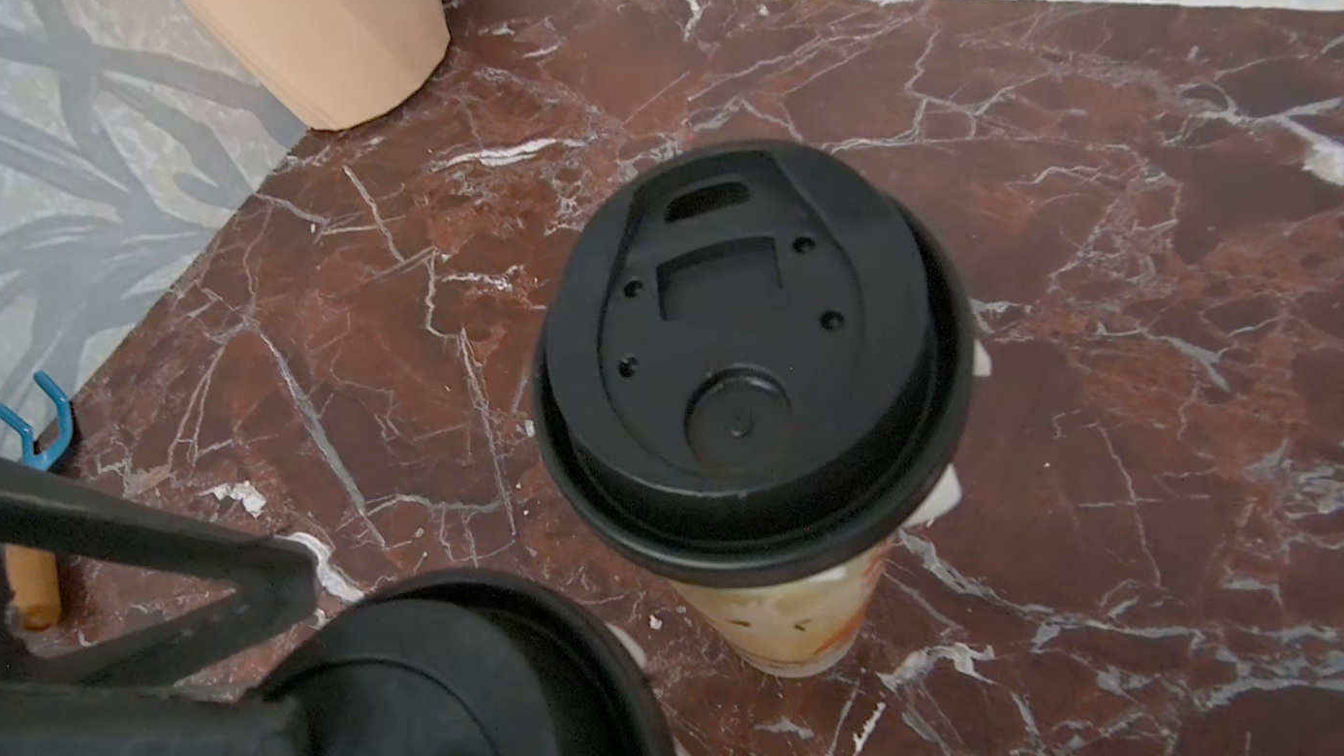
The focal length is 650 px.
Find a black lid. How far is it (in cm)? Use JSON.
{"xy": [754, 347], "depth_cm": 12.0}
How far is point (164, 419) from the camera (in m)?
0.452
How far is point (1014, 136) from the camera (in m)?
0.357
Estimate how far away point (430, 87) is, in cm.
55.3
